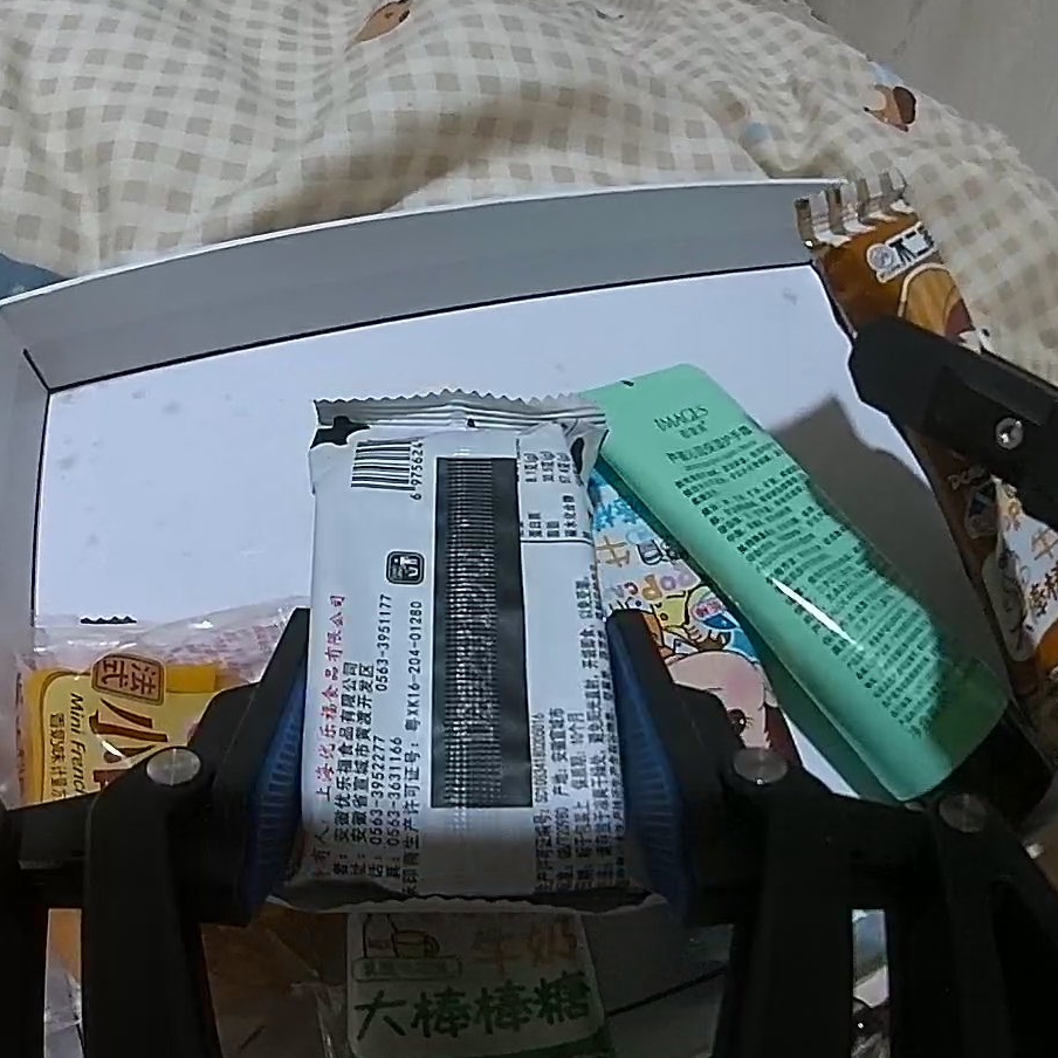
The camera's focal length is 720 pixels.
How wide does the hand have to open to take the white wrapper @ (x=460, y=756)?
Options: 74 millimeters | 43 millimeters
43 millimeters
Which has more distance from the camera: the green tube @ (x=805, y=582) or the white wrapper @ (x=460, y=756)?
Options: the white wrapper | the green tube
the green tube
